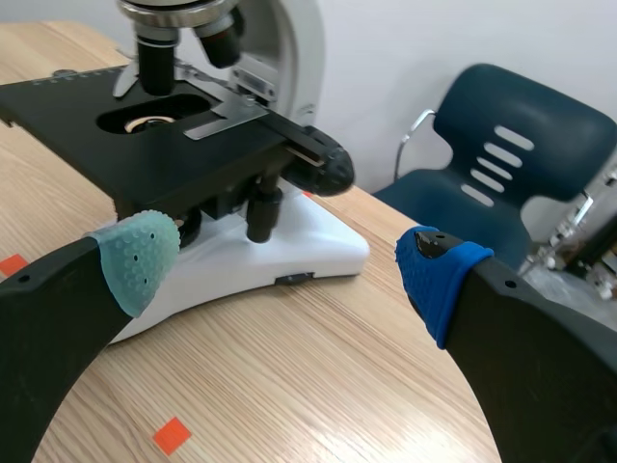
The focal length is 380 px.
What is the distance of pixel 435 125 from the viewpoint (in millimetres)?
1127

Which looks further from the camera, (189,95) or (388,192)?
(388,192)

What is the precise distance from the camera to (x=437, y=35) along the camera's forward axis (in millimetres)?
1047

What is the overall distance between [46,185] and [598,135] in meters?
1.149

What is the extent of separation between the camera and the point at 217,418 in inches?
10.97

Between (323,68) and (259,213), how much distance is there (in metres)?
0.130

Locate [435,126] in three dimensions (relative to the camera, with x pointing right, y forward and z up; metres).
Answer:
(0.362, 1.130, 0.309)

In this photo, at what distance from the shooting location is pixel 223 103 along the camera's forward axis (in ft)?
0.863

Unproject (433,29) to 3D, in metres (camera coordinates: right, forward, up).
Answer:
(0.331, 1.042, 0.558)

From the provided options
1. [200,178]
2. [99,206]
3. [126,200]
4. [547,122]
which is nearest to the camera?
[126,200]

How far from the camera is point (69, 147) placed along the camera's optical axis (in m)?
0.193

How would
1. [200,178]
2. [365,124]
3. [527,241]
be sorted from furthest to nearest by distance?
[365,124] > [527,241] > [200,178]

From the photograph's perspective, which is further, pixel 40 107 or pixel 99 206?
pixel 99 206

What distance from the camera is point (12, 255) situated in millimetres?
338

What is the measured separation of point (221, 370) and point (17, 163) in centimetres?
34.5

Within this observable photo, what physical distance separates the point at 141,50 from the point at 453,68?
1068 millimetres

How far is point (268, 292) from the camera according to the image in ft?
1.226

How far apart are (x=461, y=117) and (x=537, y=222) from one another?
742mm

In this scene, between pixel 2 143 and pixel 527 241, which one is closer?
pixel 2 143

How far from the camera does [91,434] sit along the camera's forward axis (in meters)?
0.253

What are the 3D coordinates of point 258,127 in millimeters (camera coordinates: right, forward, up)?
(-37, 252, 68)

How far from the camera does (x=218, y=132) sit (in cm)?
23.6

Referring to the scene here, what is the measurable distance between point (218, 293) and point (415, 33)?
1.024 m
